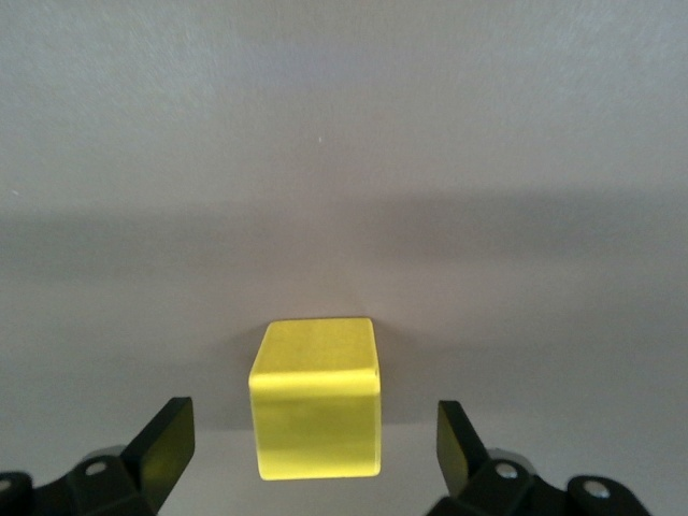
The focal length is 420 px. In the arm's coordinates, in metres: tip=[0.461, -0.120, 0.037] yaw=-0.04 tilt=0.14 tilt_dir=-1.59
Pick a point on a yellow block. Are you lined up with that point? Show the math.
Yellow block: at (314, 381)
Spot straight below the gripper: (319, 411)
Error right in the picture ≈ -0.001 m
Error up in the picture ≈ 0.015 m
Picture right, in the arm's axes = (cos(yaw), sin(yaw)) = (cos(-0.04), sin(-0.04)) = (0.999, -0.040)
Picture up, in the arm's axes = (-sin(yaw), cos(yaw)) = (0.040, 0.999)
Move = error right * picture right + error up * picture up = -0.001 * (0.999, -0.040) + 0.015 * (0.040, 0.999) = (0.000, 0.015) m
Goal = tip + move = (0.461, -0.120) + (0.000, 0.015) = (0.461, -0.105) m
Length of the move = sqrt(0.000^2 + 0.015^2) = 0.015 m
Lined up (within 0.02 m)? 0.015 < 0.02, so yes
